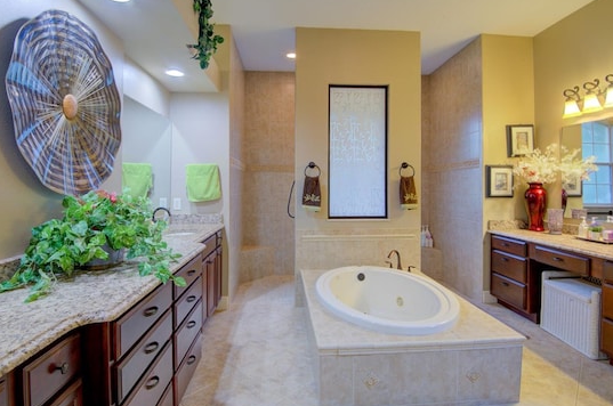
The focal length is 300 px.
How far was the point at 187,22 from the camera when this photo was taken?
1916 millimetres

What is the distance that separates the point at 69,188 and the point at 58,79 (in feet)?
1.71

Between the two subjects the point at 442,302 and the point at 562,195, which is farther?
the point at 562,195

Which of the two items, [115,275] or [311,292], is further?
[311,292]

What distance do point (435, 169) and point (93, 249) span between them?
4.31m

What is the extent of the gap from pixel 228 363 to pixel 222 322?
707mm

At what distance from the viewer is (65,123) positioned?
1452mm

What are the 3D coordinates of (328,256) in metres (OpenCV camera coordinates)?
(0.23, 0.57, 3.30)

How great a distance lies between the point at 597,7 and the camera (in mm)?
2693

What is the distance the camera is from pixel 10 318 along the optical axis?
909 millimetres

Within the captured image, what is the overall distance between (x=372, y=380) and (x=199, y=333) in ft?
3.98

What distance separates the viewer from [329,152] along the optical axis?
329 cm

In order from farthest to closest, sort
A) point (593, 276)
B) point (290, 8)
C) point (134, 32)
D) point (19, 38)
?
point (290, 8) → point (593, 276) → point (134, 32) → point (19, 38)

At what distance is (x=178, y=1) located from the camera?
1.73m

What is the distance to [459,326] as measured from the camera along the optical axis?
195 cm

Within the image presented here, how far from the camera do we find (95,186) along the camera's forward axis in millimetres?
1694

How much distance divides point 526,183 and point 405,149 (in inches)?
55.8

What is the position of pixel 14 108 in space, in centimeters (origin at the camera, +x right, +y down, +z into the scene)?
(-116, -37, 118)

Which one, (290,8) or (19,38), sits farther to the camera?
(290,8)

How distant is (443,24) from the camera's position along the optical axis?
3.12 metres

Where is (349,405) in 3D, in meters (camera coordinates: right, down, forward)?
(0.25, 1.15, 1.78)

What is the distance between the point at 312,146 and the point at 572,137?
2.63m

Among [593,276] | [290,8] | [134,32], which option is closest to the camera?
[134,32]
